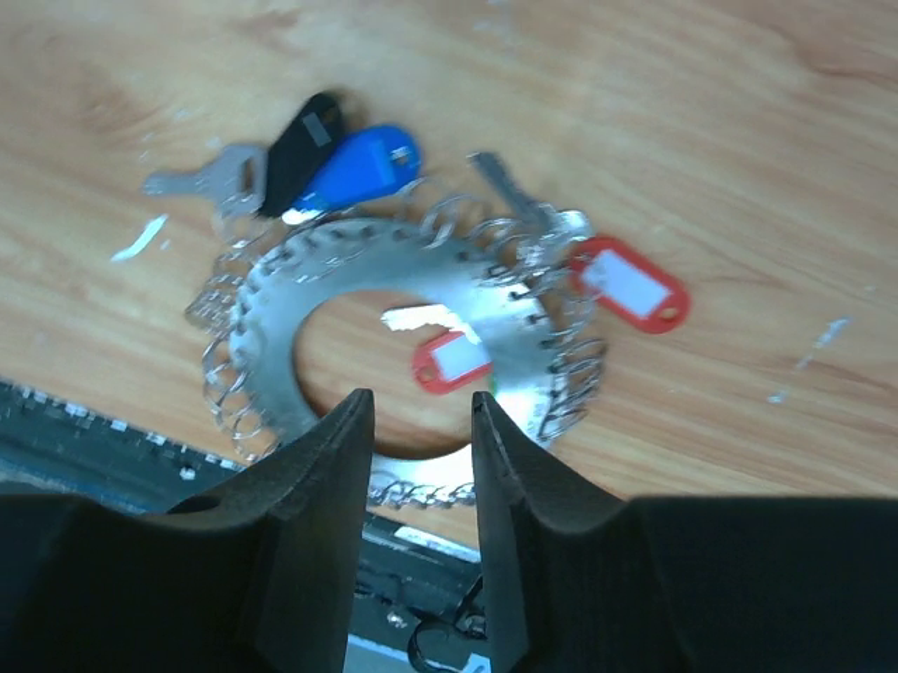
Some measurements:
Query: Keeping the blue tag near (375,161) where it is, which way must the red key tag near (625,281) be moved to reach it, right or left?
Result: left
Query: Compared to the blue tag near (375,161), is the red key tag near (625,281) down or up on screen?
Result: down
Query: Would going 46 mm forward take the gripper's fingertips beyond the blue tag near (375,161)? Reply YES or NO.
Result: NO
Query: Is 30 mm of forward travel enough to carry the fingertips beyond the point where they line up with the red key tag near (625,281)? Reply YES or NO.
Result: NO
